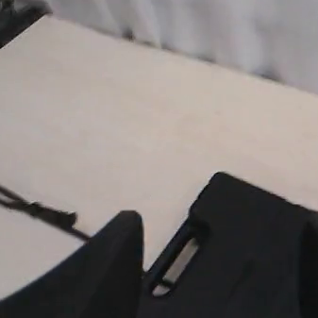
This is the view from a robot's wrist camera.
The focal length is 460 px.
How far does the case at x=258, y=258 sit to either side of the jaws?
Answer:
For the case at x=258, y=258: 5.6 centimeters to the right.
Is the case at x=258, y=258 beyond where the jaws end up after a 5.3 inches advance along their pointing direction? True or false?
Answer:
True.
